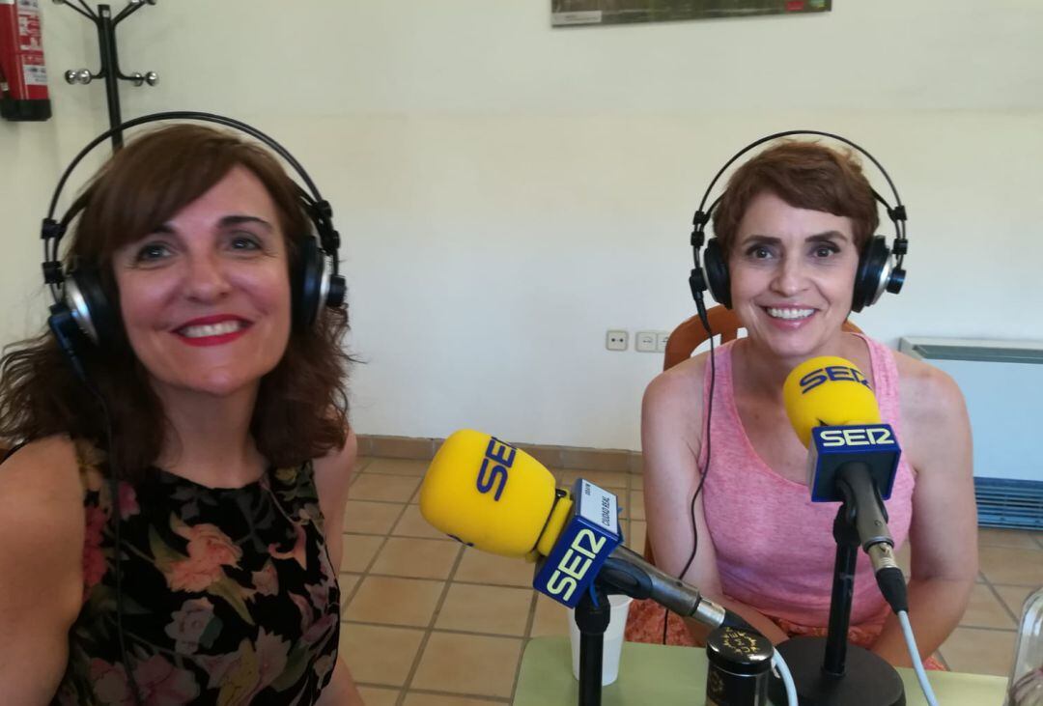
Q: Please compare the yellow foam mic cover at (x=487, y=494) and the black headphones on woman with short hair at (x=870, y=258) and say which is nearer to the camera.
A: The yellow foam mic cover.
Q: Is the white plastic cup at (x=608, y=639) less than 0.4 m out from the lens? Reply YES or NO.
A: NO.
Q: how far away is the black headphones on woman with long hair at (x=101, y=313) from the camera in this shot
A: ~0.725 m.
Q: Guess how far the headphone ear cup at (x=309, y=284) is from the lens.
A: ~0.816 m.
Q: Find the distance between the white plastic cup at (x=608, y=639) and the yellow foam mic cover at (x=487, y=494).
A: ~0.187 m.
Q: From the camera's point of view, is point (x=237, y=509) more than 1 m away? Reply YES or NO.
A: NO.
